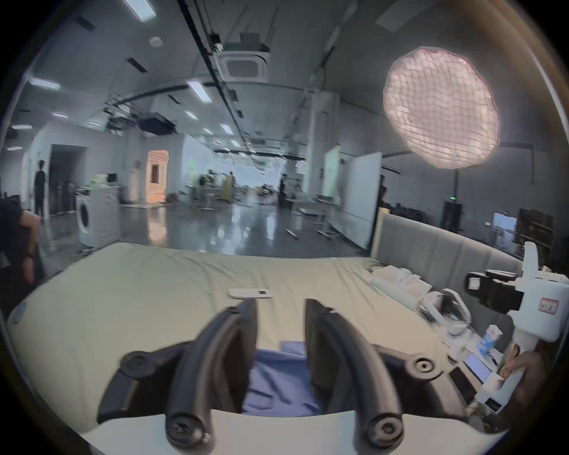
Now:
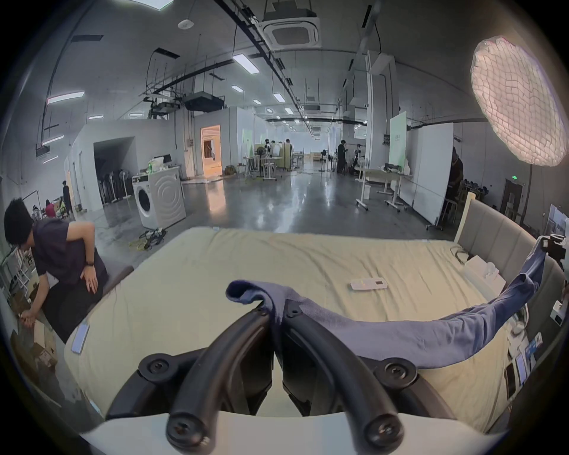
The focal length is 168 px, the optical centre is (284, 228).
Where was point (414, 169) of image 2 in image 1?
[345, 199]
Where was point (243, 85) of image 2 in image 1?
[197, 112]
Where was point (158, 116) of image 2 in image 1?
[113, 131]
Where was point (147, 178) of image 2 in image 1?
[89, 192]
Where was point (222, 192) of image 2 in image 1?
[162, 220]
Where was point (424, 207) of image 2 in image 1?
[354, 234]
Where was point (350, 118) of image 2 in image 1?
[293, 153]
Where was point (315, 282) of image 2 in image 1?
[199, 288]
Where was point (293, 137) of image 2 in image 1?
[239, 170]
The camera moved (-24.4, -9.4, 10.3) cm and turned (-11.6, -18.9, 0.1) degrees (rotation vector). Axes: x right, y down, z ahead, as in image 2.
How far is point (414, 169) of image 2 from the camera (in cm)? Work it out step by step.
Same point in image 1: (345, 199)
Lens distortion: too large to triangulate
Depth by eye ≈ 282.8 cm
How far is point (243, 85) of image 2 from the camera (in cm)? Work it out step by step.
Same point in image 1: (197, 112)
Lens distortion: too large to triangulate
Depth by eye ≈ 507.6 cm
